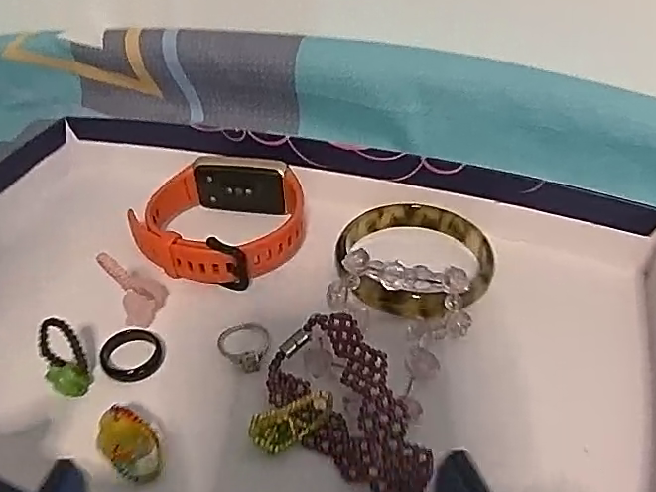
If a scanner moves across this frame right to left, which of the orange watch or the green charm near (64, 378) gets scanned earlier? the orange watch
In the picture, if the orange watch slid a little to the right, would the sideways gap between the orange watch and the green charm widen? yes
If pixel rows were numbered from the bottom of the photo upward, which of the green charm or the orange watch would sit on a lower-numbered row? the green charm
